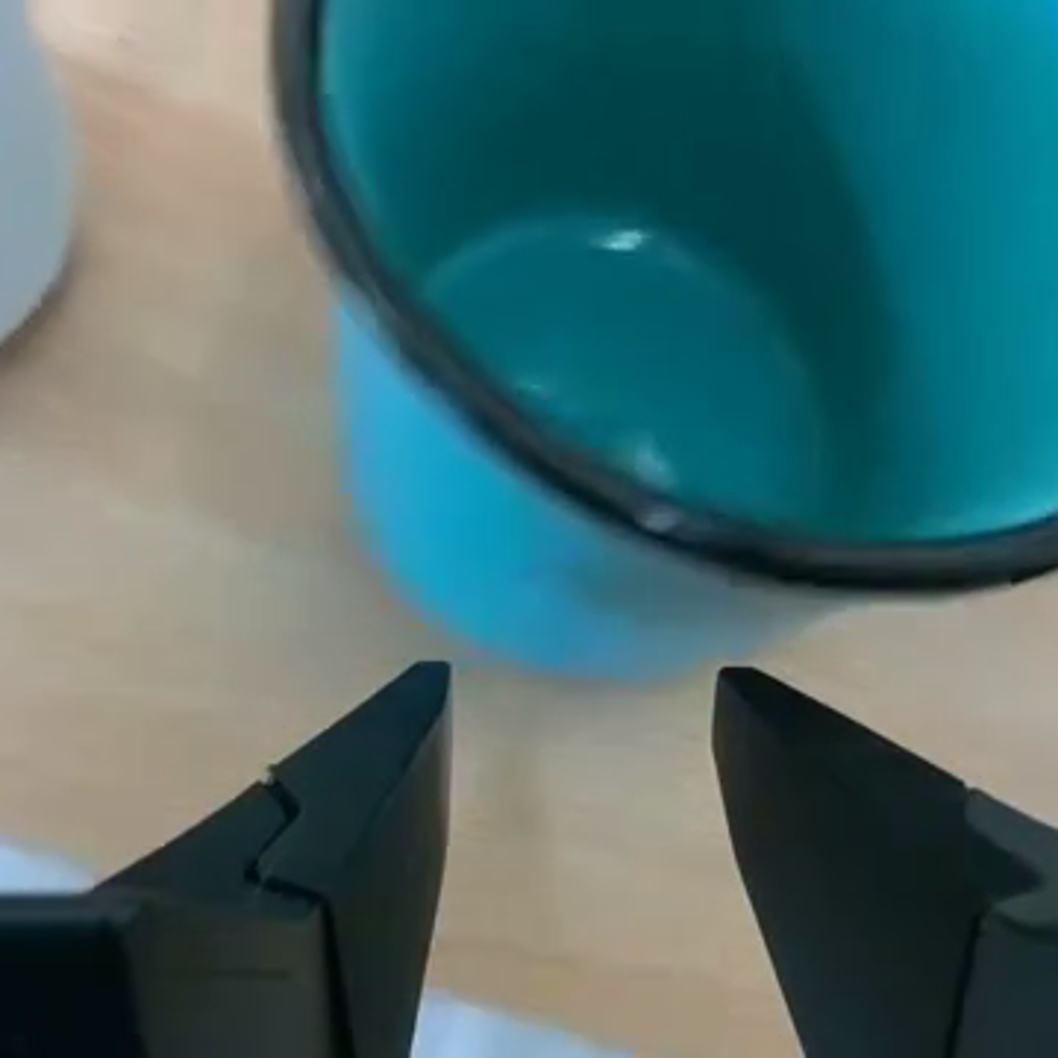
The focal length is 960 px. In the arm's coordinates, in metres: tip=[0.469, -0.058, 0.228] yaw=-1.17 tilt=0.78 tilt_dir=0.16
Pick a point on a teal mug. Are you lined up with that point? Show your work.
Teal mug: pixel (762, 295)
Going straight down, the gripper lands at: (589, 704)
Offset right in the picture ≈ 0.042 m
Offset up in the picture ≈ 0.080 m
Picture right, in the arm's axes = (cos(yaw), sin(yaw)) = (cos(-1.17), sin(-1.17)) = (0.390, -0.921)
Picture up, in the arm's axes = (-sin(yaw), cos(yaw)) = (0.921, 0.390)
Move = offset right * picture right + offset up * picture up = 0.042 * (0.390, -0.921) + 0.080 * (0.921, 0.390) = (0.090, -0.007) m
Target = tip + move = (0.469, -0.058) + (0.090, -0.007) = (0.559, -0.065) m
Length of the move = sqrt(0.090^2 + (-0.007)^2) = 0.090 m
Lined up (within 0.02 m)? 0.090 >= 0.02, so no
